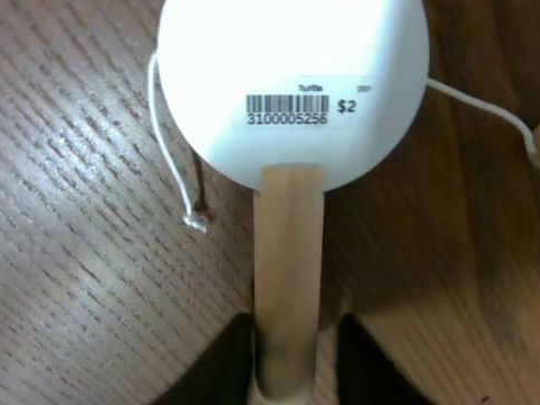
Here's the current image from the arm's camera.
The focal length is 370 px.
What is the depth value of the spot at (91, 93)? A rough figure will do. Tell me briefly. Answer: Somewhere near 8 centimetres.
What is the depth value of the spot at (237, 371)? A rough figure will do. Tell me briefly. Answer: Somewhere near 8 centimetres.
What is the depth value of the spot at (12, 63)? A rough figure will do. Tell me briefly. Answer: Somewhere near 7 centimetres.
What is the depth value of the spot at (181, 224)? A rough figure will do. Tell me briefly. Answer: Somewhere near 9 centimetres.
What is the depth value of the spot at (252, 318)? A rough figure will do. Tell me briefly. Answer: Somewhere near 9 centimetres.
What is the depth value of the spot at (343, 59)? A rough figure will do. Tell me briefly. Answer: Somewhere near 6 centimetres.
